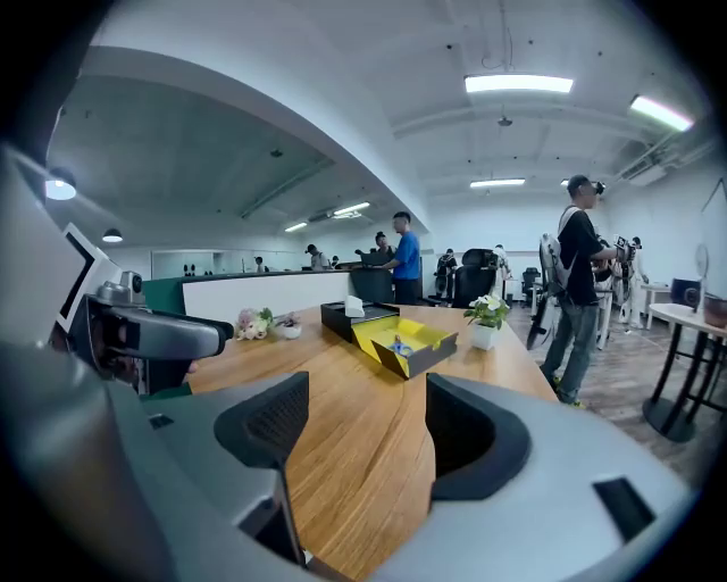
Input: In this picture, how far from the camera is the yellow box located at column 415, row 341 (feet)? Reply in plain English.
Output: The picture puts the yellow box located at column 415, row 341 at a depth of 1.6 feet.
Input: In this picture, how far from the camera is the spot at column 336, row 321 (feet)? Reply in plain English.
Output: The picture puts the spot at column 336, row 321 at a depth of 1.9 feet.
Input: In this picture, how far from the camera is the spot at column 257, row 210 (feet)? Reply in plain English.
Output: The picture puts the spot at column 257, row 210 at a depth of 15.9 feet.
